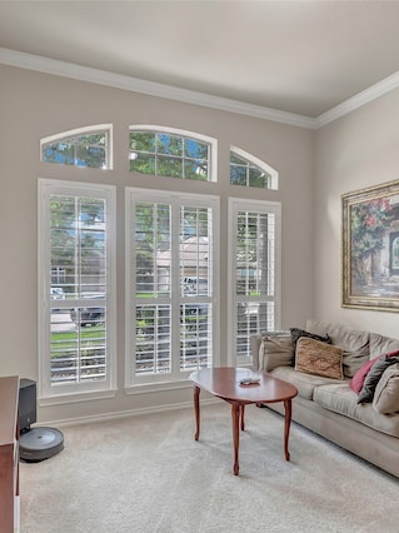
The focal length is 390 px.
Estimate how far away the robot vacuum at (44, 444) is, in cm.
288.1
